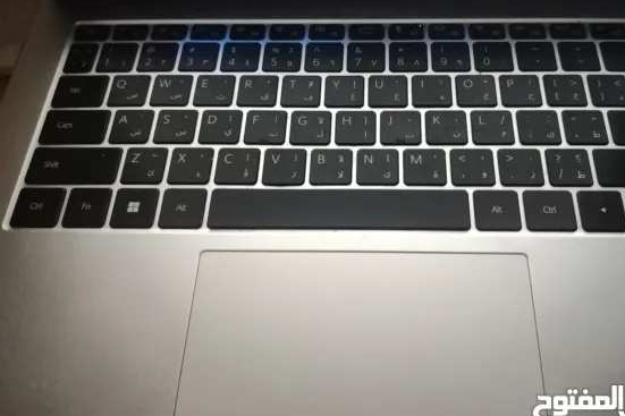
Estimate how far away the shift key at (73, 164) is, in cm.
20.7
